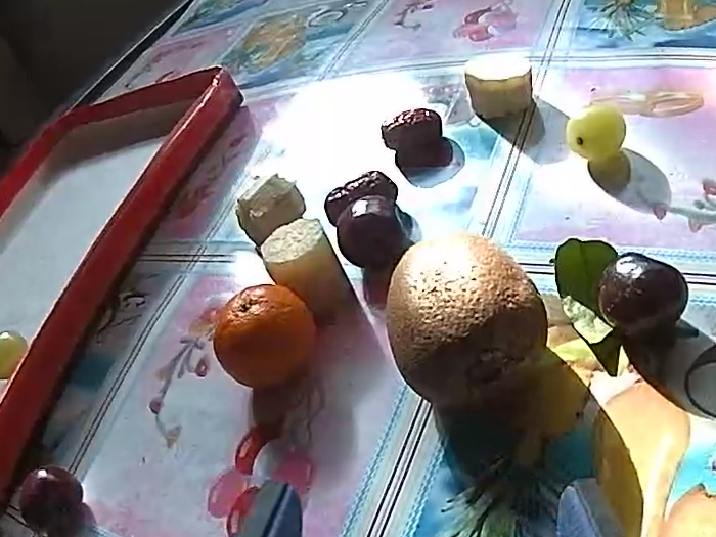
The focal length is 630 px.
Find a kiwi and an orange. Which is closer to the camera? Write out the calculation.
Kiwi: at (464, 309), depth ≈ 16.9 cm
Orange: at (266, 327), depth ≈ 20.6 cm
Comparison: 16.9 < 20.6
Answer: kiwi
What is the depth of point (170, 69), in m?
0.492
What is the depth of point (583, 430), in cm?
18.1
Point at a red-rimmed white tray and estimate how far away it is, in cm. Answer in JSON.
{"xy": [38, 259], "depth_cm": 35.2}
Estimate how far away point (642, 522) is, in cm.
15.8
